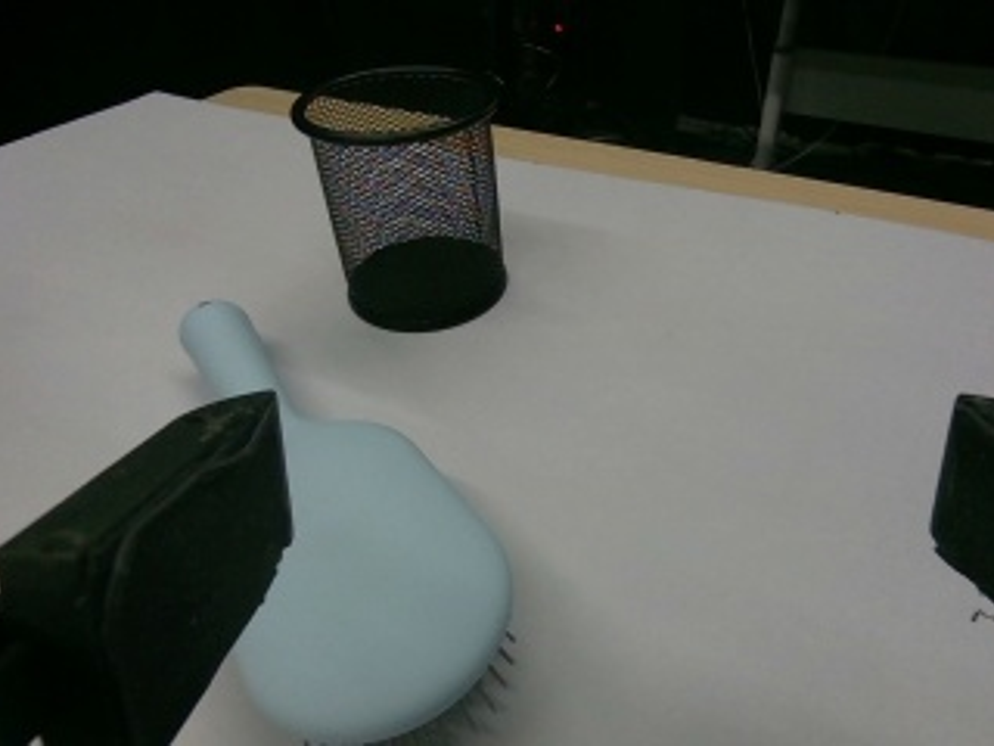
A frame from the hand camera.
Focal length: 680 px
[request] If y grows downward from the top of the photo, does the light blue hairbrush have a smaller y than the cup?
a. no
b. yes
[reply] a
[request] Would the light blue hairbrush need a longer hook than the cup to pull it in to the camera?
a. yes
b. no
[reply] b
